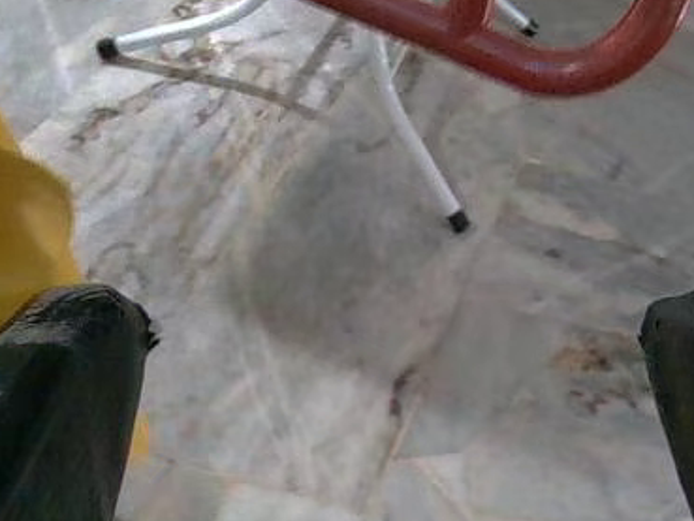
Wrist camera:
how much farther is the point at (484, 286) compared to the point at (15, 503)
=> Roughly 1022 millimeters.
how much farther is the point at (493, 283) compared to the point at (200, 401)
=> Roughly 200 millimeters.
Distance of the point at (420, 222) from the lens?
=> About 1125 millimeters.
